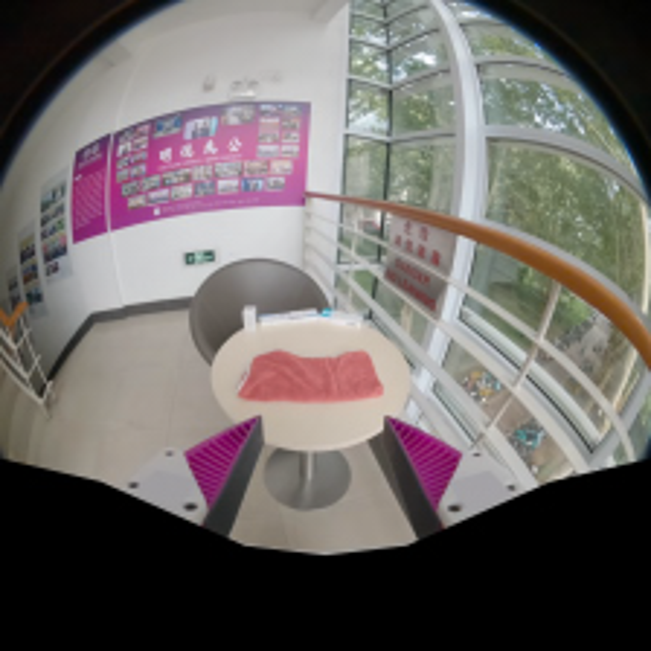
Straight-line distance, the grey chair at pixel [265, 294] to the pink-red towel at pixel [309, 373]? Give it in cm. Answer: Roughly 95 centimeters.
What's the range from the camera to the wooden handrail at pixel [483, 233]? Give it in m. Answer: The depth is 0.60 meters.
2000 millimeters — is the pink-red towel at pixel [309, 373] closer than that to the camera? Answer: Yes
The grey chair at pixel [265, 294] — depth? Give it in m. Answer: I'd estimate 1.53 meters.
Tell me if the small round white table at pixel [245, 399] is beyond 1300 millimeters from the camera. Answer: No
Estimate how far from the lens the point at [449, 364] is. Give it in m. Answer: Roughly 2.12 meters from the viewpoint.
